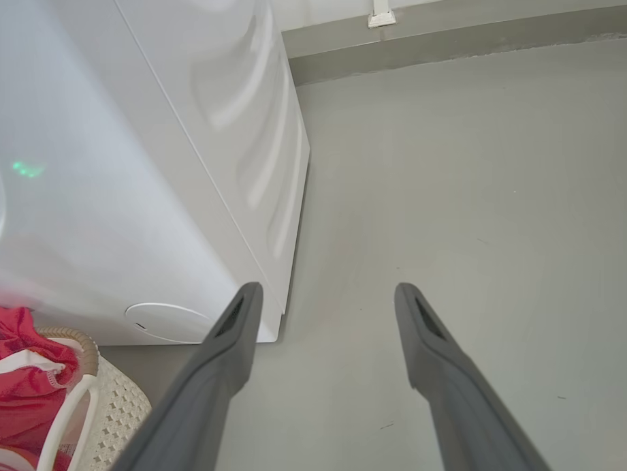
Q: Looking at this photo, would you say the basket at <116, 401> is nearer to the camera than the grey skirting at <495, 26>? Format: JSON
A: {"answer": true}
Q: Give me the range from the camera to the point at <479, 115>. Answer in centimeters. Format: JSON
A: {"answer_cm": 61.5}
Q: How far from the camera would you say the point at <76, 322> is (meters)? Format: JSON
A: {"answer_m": 0.389}
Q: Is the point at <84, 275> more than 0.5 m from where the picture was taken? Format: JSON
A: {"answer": false}
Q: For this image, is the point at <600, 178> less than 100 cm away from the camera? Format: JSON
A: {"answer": true}
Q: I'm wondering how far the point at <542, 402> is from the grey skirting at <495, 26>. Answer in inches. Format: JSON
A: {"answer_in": 30.5}
